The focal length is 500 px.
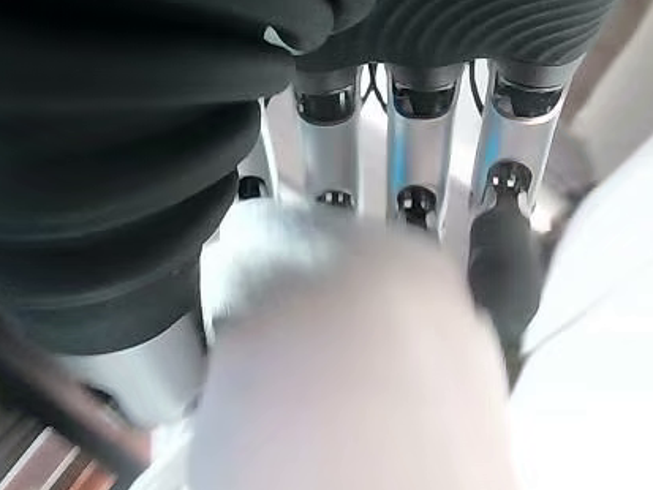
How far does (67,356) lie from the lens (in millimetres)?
78

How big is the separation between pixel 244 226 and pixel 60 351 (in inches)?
1.72

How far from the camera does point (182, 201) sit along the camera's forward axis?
7.2 cm

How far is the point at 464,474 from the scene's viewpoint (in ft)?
0.274

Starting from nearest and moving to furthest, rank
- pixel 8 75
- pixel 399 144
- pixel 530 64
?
pixel 8 75, pixel 530 64, pixel 399 144

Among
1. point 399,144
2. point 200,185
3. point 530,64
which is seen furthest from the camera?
point 399,144

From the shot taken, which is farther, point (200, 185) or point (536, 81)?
point (536, 81)

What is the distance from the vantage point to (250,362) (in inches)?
3.53

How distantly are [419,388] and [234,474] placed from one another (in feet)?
0.117

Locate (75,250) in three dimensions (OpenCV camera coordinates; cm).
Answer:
(-3.1, 0.1, 6.4)

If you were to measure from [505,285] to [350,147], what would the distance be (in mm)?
65

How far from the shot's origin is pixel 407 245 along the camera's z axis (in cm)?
10.9

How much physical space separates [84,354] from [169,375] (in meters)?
0.014

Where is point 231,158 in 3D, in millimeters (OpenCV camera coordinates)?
(-13, -12, 72)

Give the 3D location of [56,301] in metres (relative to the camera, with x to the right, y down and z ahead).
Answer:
(-0.034, 0.007, 0.065)

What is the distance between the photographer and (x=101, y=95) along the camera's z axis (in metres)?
0.053

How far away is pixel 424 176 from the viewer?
0.500 feet

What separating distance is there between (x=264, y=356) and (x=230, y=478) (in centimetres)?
2.2

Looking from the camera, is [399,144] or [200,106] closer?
[200,106]

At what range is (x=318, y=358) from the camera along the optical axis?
0.090 meters

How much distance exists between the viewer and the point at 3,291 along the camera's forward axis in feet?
0.207

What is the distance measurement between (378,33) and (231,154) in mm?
40
